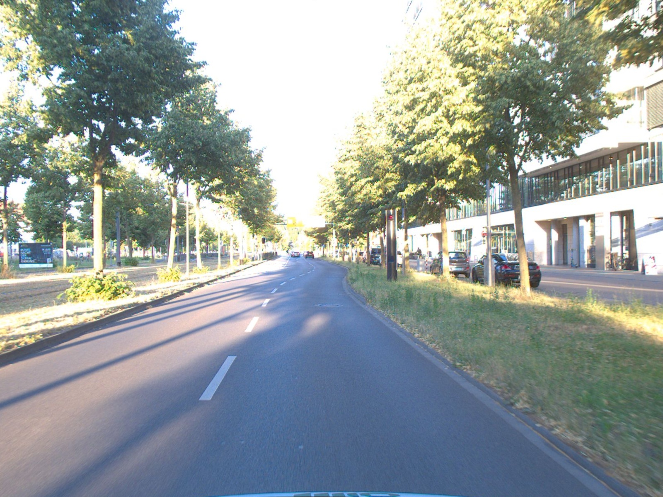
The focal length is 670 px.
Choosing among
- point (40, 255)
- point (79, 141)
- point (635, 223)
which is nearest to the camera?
point (79, 141)

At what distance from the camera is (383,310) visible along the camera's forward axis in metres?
17.4

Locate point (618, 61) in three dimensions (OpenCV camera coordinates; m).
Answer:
(3.64, -2.27, 8.59)

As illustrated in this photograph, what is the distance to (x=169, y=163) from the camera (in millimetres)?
26871

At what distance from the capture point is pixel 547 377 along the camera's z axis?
6.99 meters

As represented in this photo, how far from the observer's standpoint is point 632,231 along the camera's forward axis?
138 ft

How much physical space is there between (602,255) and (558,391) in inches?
1492

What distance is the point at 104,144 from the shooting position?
18684 mm

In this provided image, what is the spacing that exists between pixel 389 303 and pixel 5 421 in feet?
38.3

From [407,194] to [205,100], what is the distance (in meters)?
9.85

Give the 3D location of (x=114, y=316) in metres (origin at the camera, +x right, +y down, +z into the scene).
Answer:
(-4.87, 1.46, 14.92)

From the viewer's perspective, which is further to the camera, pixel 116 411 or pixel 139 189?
pixel 139 189

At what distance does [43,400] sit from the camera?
6976 millimetres

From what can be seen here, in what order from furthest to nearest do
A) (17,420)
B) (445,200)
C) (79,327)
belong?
(445,200) → (79,327) → (17,420)

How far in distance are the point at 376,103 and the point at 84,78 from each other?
23998mm

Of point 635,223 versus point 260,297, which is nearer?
point 260,297

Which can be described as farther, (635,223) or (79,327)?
(635,223)

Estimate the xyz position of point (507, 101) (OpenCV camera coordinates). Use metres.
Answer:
(4.64, -3.70, 17.74)

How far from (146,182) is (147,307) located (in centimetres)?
5334

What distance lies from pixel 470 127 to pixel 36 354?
11.3 meters

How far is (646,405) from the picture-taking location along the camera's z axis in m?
6.06

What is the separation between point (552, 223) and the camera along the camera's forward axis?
54521mm

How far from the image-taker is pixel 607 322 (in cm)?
1300
